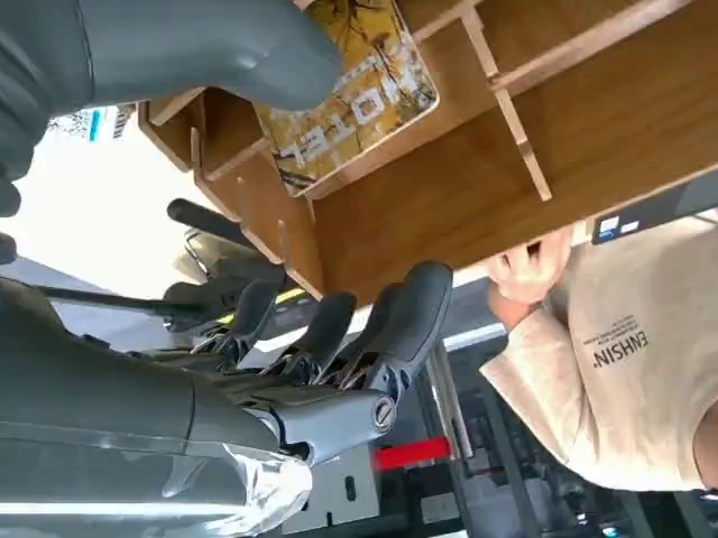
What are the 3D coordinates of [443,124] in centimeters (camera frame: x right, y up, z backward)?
(3.6, 6.2, -21.0)

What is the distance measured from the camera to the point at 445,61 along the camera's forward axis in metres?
0.183

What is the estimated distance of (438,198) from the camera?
208 mm

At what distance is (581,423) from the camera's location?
0.716 metres

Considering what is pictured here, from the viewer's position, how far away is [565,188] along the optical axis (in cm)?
18.0

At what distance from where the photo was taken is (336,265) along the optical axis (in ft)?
0.738

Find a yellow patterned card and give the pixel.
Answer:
(350, 92)

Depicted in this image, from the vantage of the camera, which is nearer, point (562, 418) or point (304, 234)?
point (304, 234)

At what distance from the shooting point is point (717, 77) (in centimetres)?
16.5

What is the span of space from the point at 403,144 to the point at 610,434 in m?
0.653

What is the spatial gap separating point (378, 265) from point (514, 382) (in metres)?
0.623

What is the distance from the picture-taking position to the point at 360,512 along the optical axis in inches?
37.46

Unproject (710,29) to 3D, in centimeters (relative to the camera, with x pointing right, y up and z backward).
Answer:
(12.1, 8.3, -17.1)

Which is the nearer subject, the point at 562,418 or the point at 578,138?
the point at 578,138

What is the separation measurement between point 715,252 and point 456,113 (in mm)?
725

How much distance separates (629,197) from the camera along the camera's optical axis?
16.9 centimetres
